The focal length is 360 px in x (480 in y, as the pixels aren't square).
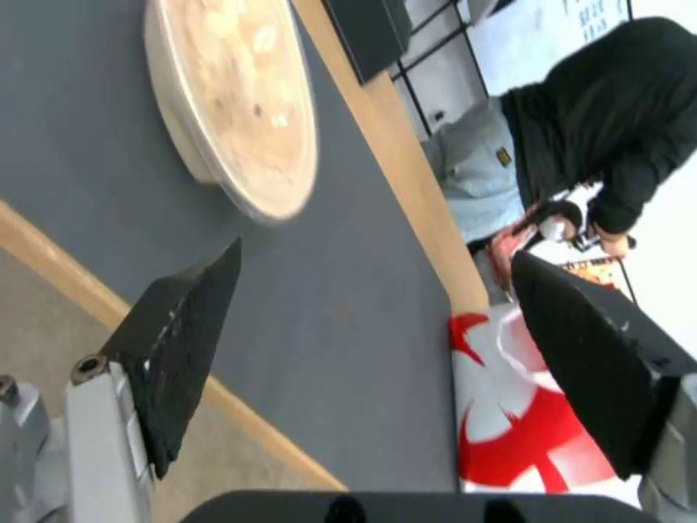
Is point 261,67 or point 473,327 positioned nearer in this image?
point 261,67

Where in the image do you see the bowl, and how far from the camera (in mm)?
[240, 102], 303 mm

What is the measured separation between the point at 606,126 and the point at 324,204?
1.059m

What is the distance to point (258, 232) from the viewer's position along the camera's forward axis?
32.9 cm

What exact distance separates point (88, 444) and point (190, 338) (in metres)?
0.034

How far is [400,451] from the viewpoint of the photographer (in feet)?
1.439

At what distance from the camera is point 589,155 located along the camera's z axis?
1.110m

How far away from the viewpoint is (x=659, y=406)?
0.073 metres

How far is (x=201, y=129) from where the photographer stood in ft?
0.688

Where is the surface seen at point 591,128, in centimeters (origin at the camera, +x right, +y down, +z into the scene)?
(75.3, -31.6, 108.7)

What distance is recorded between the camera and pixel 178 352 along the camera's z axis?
0.090m

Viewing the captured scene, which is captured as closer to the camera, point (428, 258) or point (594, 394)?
point (594, 394)

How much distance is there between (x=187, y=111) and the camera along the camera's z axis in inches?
8.15

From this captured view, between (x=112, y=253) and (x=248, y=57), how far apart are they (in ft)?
0.542

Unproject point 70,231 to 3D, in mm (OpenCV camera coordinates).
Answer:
(-159, -15, 204)

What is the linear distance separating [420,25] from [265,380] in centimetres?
269.5

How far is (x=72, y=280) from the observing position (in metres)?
0.205

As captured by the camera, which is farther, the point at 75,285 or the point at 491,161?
the point at 491,161
